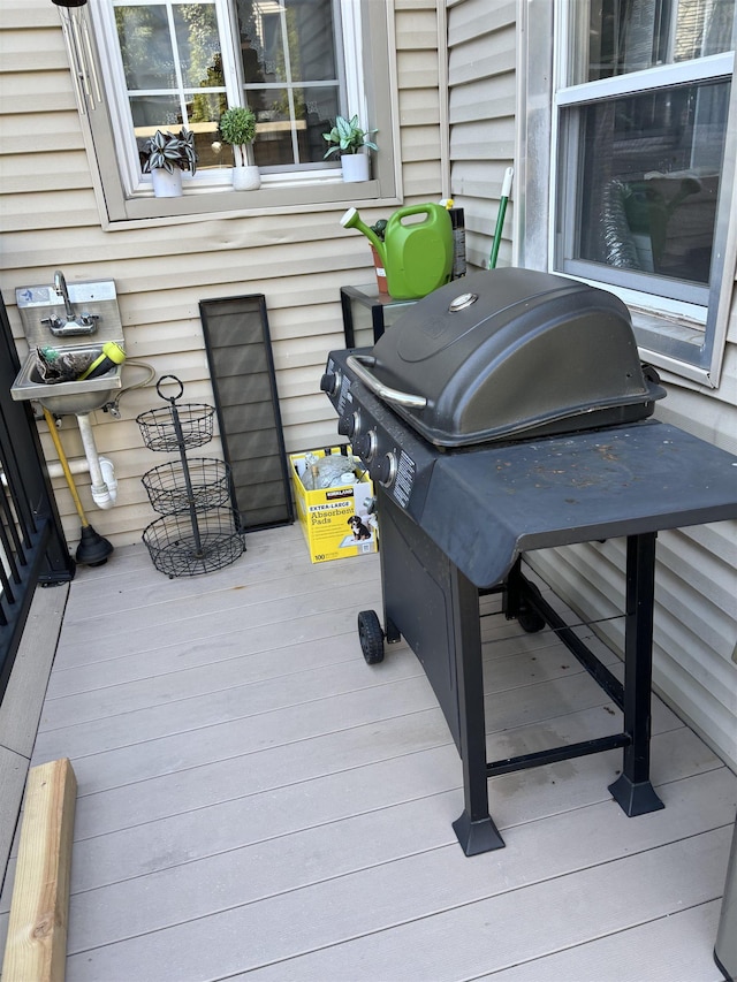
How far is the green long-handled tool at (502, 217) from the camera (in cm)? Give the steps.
Edge pixels: (510, 166), (492, 269)
Actual size across the line of sight ≈ 37.0 cm
Size in the image = sqrt((510 - 492)^2 + (269 - 166)^2) = 105 px
Focal length ≈ 720 px
Distance from the camera = focal length * actual size / size in the image = 720 * 37.0 / 105 = 253.7 cm
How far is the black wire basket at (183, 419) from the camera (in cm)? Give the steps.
Edge pixels: (136, 423), (215, 412)
Actual size across the line of sight ≈ 34.5 cm
Size in the image = sqrt((215 - 136)^2 + (423 - 412)^2) = 80 px
Distance from the camera = focal length * actual size / size in the image = 720 * 34.5 / 80 = 310.5 cm
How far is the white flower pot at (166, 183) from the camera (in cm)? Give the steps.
Edge pixels: (152, 183), (182, 183)
Actual size across the line of sight ≈ 12.0 cm
Size in the image = 182 - 152 = 30 px
Distance from the camera = focal length * actual size / size in the image = 720 * 12.0 / 30 = 288.0 cm
